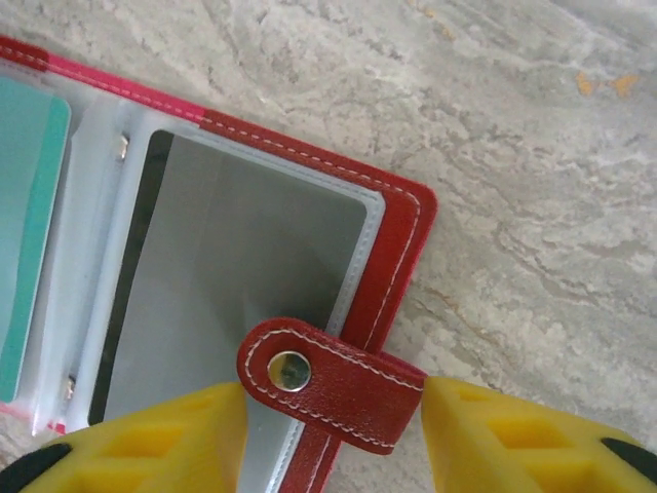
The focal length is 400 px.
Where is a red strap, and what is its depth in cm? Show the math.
Location: (361, 395)
Edges: (243, 343), (410, 417)
Size in pixels = √((410 − 243)² + (417 − 343)²) = 183 px
True size ≈ 4.1 cm
Depth = focal length × true size ÷ size in pixels = 400 × 4.1 ÷ 183 = 9.0 cm
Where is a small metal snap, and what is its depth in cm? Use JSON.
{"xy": [288, 369], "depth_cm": 9.1}
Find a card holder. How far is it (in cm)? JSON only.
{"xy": [203, 225], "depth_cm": 10.1}
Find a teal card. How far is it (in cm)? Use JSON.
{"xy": [35, 117], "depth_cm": 9.9}
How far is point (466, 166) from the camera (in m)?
0.091
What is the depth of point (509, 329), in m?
0.095
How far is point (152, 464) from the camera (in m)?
0.059
